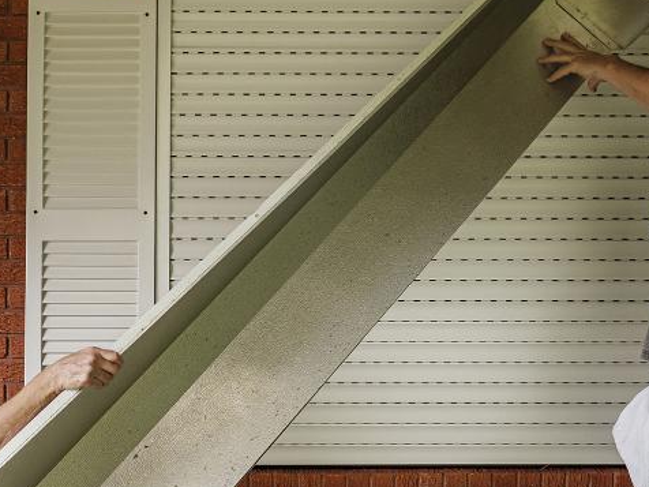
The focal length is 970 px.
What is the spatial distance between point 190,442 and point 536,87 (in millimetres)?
1293

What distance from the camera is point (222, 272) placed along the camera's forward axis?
7.50 feet

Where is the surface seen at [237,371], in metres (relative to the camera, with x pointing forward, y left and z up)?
(2.24, 0.20, -0.30)

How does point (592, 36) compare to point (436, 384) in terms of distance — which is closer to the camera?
point (592, 36)

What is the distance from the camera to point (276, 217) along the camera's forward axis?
2309 millimetres

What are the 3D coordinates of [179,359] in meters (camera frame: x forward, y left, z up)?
(2.31, 0.35, -0.28)

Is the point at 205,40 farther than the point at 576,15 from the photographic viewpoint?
Yes

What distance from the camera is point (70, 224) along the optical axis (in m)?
3.27

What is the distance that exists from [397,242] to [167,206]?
1156 millimetres

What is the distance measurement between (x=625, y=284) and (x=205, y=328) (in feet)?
5.29

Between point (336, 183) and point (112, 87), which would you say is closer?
point (336, 183)

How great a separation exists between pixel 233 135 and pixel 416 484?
1.33 m

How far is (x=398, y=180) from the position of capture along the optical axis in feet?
8.05

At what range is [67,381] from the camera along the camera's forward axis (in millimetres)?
1990

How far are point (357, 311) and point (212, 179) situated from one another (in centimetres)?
117

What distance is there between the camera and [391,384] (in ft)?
10.7

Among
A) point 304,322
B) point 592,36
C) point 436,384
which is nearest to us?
point 304,322

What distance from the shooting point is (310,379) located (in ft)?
7.23

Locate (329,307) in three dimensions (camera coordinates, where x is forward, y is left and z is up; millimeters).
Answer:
(2280, -11, -152)

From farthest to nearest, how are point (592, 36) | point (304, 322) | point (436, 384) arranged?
point (436, 384) → point (592, 36) → point (304, 322)

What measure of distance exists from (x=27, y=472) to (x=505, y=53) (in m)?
1.60

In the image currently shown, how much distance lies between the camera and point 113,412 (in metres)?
2.22

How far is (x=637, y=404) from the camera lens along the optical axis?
250cm
